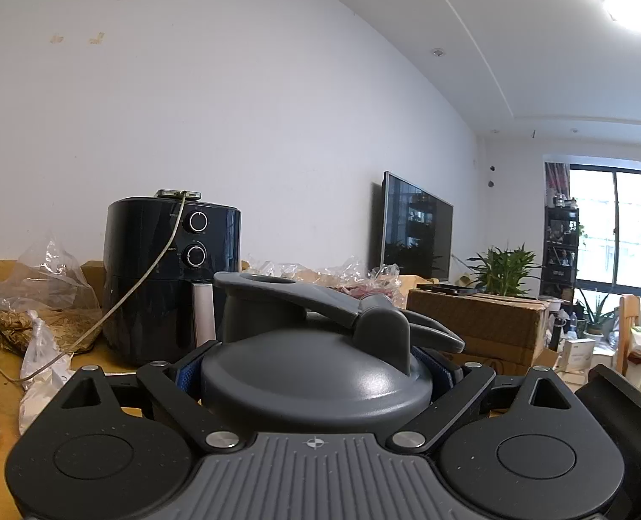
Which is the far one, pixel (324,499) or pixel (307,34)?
It's pixel (307,34).
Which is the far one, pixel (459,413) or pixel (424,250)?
It's pixel (424,250).
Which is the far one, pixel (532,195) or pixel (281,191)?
It's pixel (532,195).
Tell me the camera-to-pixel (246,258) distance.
Roughly 43.2 inches.
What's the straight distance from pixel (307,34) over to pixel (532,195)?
Looks like 107.6 inches.
